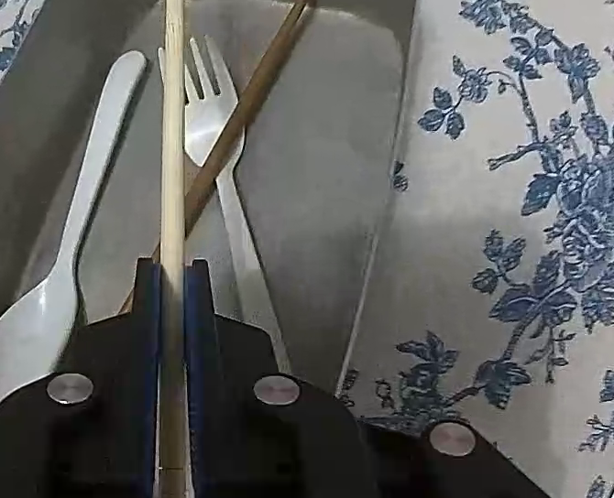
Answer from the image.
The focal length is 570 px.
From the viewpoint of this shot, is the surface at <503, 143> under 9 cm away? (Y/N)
N
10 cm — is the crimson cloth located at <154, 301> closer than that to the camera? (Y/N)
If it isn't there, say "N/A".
N/A
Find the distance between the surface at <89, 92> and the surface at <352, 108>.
Approx. 10.2 cm
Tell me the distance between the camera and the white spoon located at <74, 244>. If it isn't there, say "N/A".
Approx. 18.6 cm
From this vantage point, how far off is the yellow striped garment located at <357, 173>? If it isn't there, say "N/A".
N/A
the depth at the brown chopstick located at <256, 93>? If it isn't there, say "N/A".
Approx. 20.0 cm
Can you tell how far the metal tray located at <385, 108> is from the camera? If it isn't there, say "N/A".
Approx. 20.0 cm
